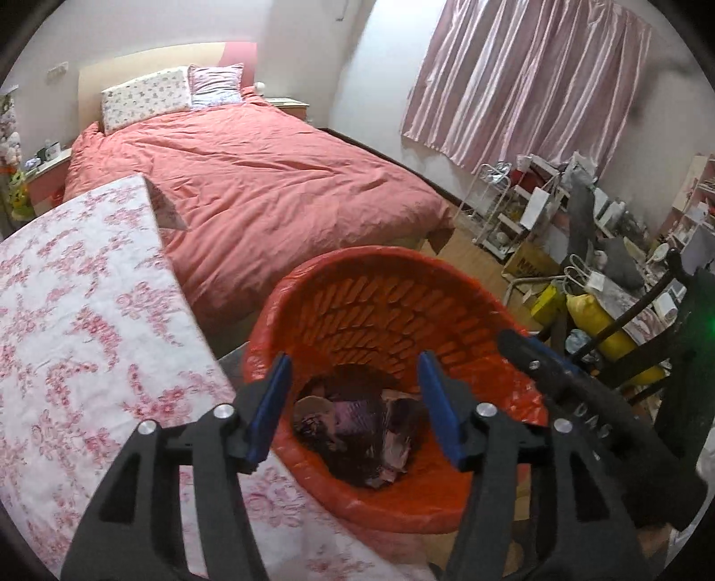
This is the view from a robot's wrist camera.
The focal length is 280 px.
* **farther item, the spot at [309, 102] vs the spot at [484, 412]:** the spot at [309, 102]
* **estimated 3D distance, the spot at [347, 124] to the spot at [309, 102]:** 0.49 m
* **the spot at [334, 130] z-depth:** 2.70 m
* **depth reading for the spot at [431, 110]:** 1.91 m
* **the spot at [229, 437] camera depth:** 0.07 m
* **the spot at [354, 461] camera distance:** 0.32 m
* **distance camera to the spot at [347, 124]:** 2.56 m
